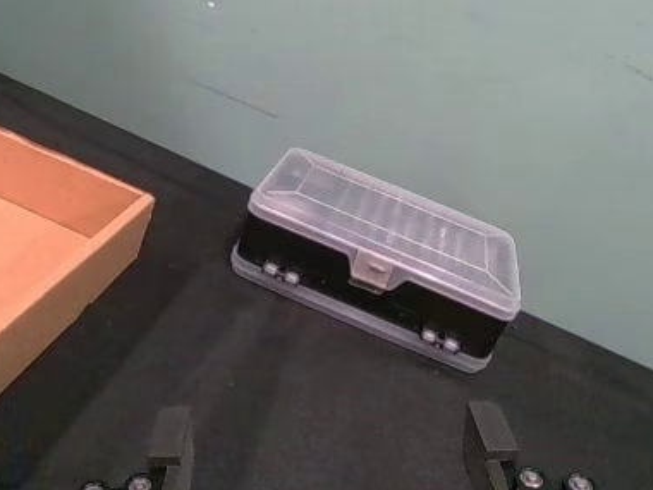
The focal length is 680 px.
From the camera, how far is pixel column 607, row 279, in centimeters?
approx. 71.6 cm

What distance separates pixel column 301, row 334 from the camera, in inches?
approx. 14.3 in

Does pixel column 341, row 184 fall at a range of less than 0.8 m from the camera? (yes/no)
yes

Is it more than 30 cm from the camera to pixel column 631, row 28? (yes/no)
yes

